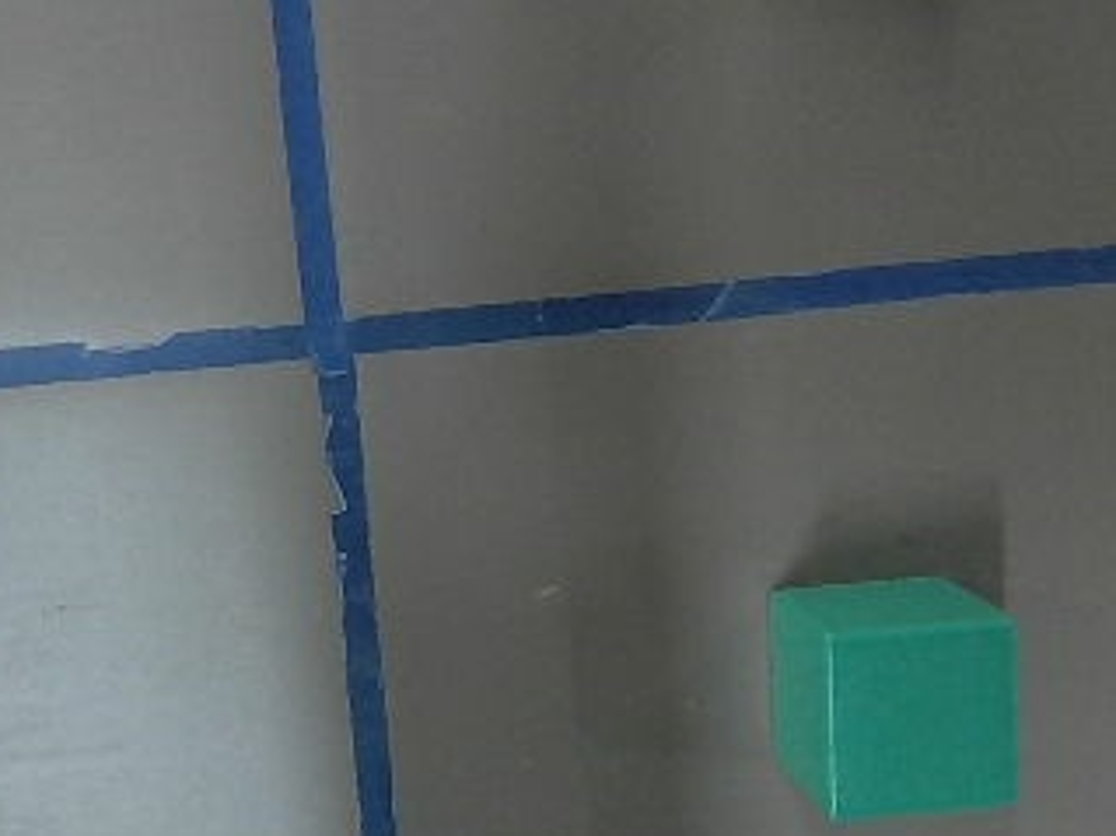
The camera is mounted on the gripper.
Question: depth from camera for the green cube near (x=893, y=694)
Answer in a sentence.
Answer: The green cube near (x=893, y=694) lies at roughly 39.9 cm from the camera.

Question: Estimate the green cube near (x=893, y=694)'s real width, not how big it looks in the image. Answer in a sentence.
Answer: A grasp on the green cube near (x=893, y=694) requires a jaw opening of about 6.4 cm.

